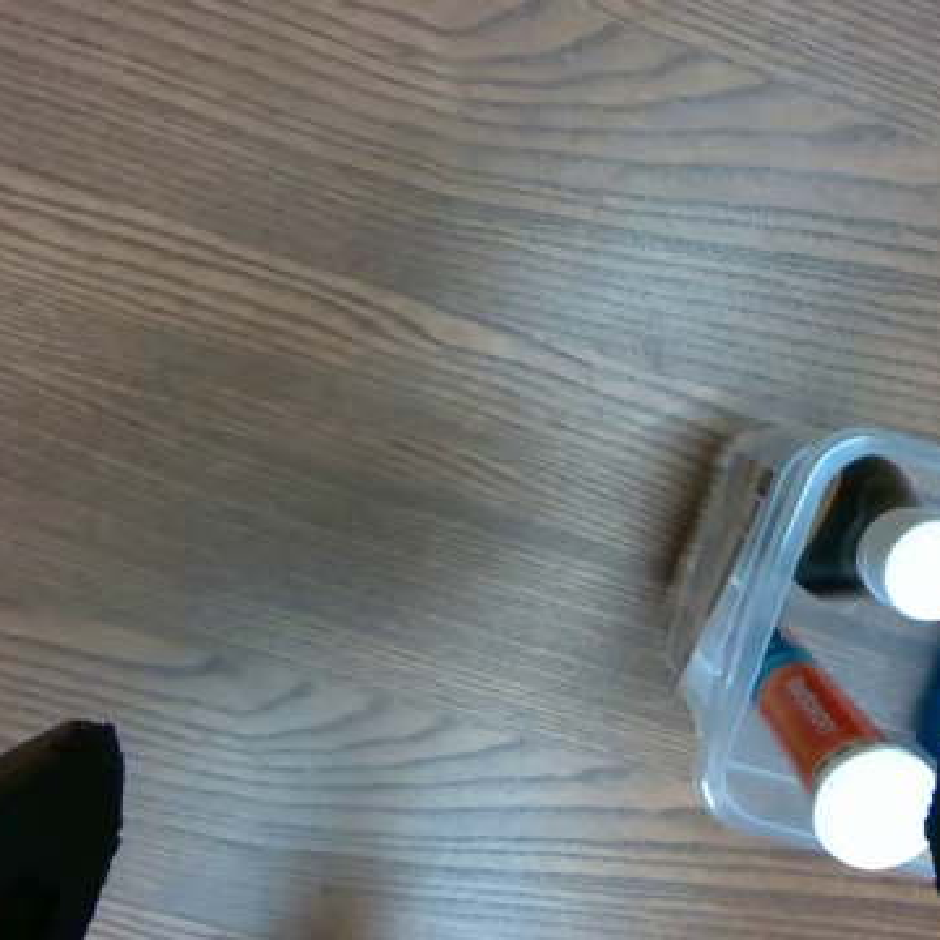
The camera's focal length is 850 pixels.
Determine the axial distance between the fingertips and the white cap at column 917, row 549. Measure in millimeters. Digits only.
132
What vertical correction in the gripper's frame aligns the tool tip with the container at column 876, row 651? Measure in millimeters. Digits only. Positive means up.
-159
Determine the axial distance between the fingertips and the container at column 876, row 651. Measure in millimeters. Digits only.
225
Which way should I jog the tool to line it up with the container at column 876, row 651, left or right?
right
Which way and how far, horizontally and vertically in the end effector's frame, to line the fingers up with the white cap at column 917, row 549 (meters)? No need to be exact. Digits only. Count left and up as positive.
(-0.11, -0.05)
